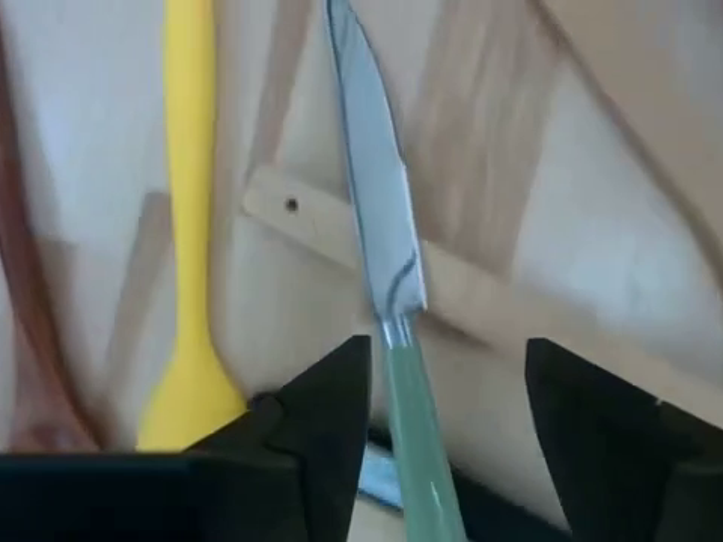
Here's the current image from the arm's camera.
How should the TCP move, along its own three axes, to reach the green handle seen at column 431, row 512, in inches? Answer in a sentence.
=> In the end effector's own frame, reaching the green handle seen at column 431, row 512 takes a move of 0.1 in left, 2.5 in down and 0.7 in forward.
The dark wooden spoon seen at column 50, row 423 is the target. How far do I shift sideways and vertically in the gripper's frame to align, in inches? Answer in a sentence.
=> The in-plane displacement from the gripper axis to the dark wooden spoon seen at column 50, row 423 amounts to 5.3 in left and 2.1 in down.
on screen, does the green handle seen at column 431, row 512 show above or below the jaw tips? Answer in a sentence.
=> The green handle seen at column 431, row 512 appears below the jaw tips in the image.
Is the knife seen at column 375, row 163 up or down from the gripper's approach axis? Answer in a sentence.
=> To aim directly at the knife seen at column 375, row 163, the end effector must shift, in its own frame, up.
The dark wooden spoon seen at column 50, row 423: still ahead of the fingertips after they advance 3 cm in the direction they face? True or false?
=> True.
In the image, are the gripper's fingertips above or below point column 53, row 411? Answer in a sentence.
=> In the image, the gripper's fingertips are above point column 53, row 411.
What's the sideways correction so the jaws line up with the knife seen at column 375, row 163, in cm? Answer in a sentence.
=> The side offset from the fingertips to the knife seen at column 375, row 163 works out to 2.1 cm left.
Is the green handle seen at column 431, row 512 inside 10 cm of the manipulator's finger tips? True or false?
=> True.
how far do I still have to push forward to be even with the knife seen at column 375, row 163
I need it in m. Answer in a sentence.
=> In the gripper's forward direction, the gap from the tips to the knife seen at column 375, row 163 measures 0.077 m.
